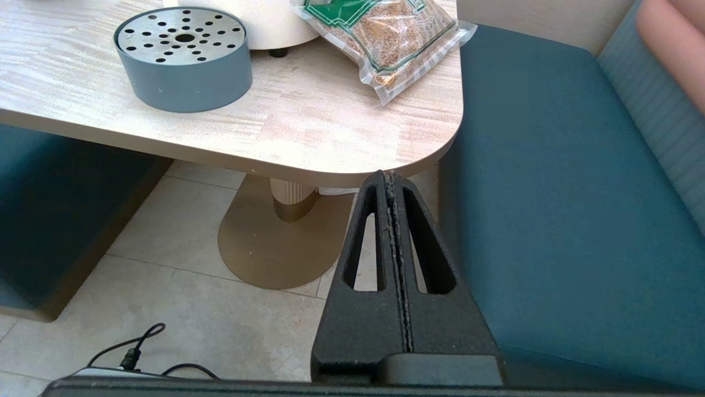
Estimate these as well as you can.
how far away is the surface at x=337, y=77 from the camera in this shot
[inches]
Answer: 16 in.
Less than 15 in from the camera: is that where the surface at x=153, y=79 is? Write 1 for yes and 0 for no.
Answer: 1
Ranking the surface at x=92, y=255 and the surface at x=475, y=209 by distance from the camera, which comes out farther?
Answer: The surface at x=92, y=255.
camera distance: the surface at x=190, y=191 less than the surface at x=634, y=110? Write 1 for yes and 0 for no.
Answer: 0
